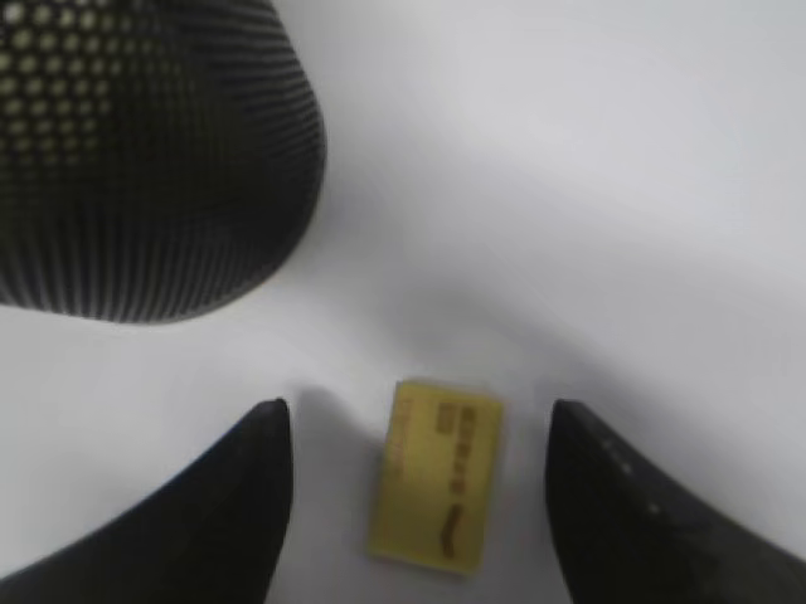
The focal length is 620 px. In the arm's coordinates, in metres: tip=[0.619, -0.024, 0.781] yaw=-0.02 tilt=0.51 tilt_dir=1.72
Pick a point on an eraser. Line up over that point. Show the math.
Eraser: at (437, 476)
Spot straight below the gripper: (414, 443)
Error right in the image: about 0.004 m
Error up in the image: about -0.006 m
Image right, in the arm's axes = (cos(yaw), sin(yaw)) = (cos(-0.02), sin(-0.02)) = (1.000, -0.020)
Image up, in the arm's axes = (-sin(yaw), cos(yaw)) = (0.020, 1.000)
Move = error right * image right + error up * image up = 0.004 * (1.000, -0.020) + (-0.006) * (0.020, 1.000) = (0.004, -0.006) m
Target = tip + move = (0.619, -0.024) + (0.004, -0.006) = (0.623, -0.030) m
Length of the move = sqrt(0.004^2 + (-0.006)^2) = 0.007 m
Lined up already (within 0.02 m)? 0.007 < 0.02, so yes
